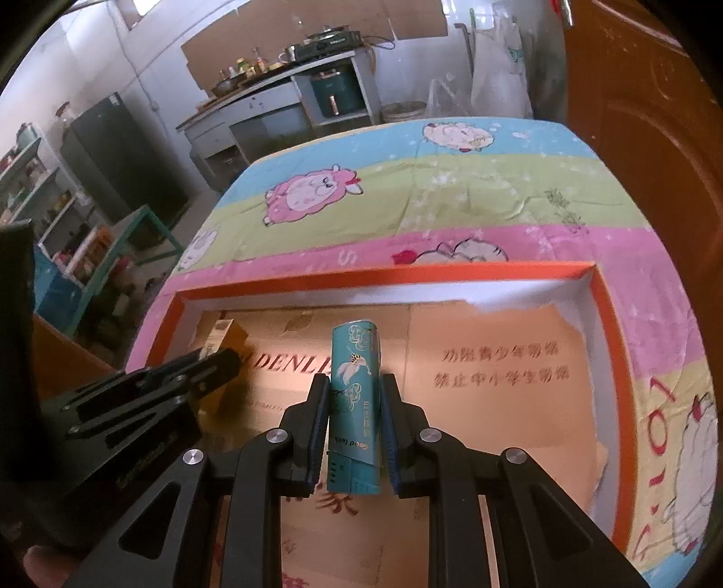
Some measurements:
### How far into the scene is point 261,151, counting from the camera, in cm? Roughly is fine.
about 158 cm

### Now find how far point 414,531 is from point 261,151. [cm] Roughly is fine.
about 200 cm

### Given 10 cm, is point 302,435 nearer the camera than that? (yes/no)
yes

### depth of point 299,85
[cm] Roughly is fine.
about 107 cm

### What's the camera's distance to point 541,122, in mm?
about 279 mm

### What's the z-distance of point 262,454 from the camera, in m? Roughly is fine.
about 0.07 m

